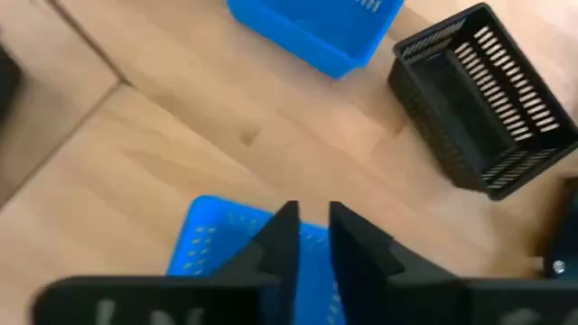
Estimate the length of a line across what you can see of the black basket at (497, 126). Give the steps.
Actual size ≈ 15.7 cm
Edge pixels: (427, 29), (530, 178)
Size in pixels = √((530 - 427)² + (178 - 29)²) = 181 px
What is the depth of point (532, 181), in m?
0.305
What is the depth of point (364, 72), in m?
0.300
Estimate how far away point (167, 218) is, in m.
0.208
